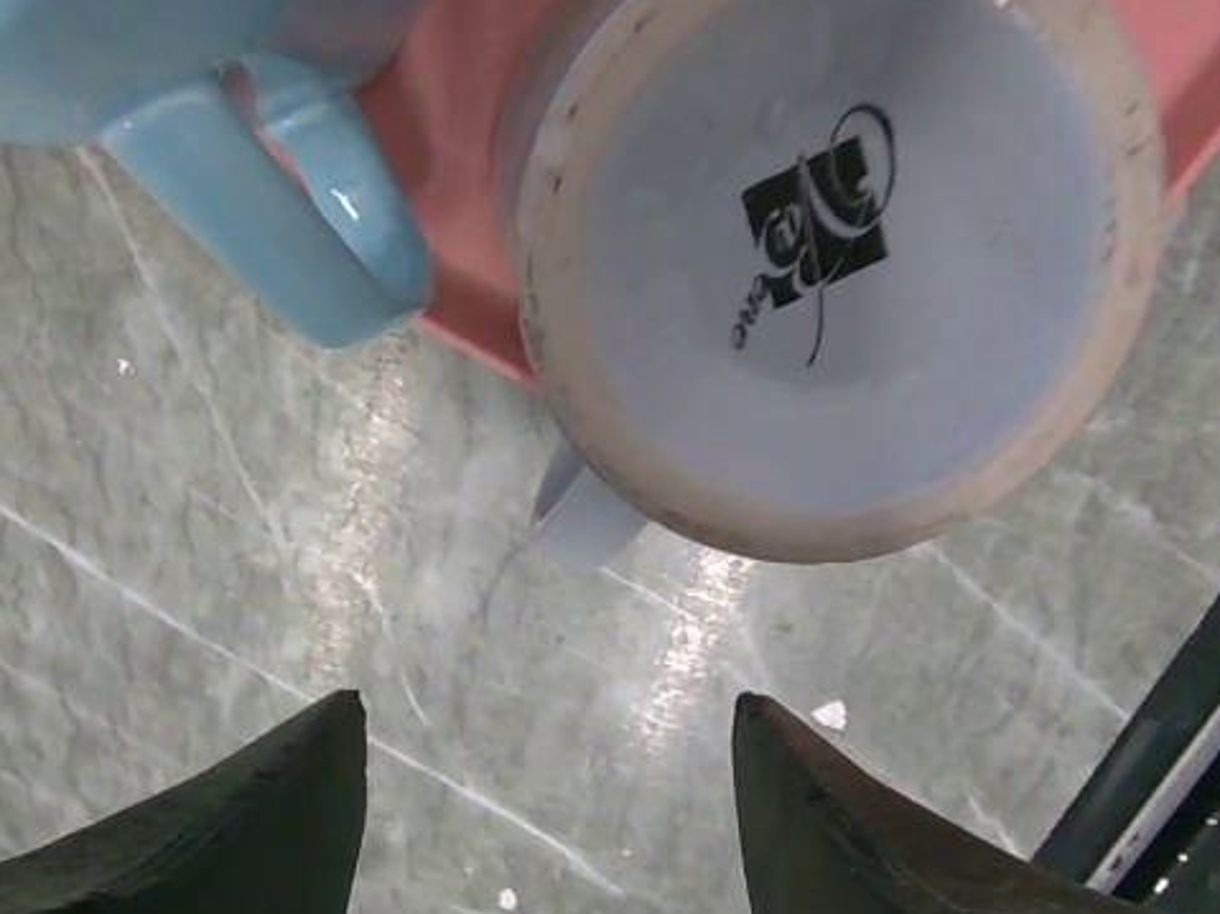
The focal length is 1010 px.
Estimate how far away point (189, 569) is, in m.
0.23
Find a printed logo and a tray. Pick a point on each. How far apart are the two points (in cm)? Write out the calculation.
Printed logo: pixel (816, 210), depth ≈ 10.4 cm
Tray: pixel (1213, 49), depth ≈ 17.5 cm
Difference in the image plane ≈ 10.3 cm
Depth difference = 17.5 − 10.4 = 7.1 cm
Straight-line distance = √(difference in the image plane² + depth difference²) = √(10.3² + 7.1²) = 12.5 cm
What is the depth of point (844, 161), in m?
0.10
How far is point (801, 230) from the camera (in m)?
0.10
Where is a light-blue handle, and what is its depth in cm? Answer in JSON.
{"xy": [329, 253], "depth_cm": 13.2}
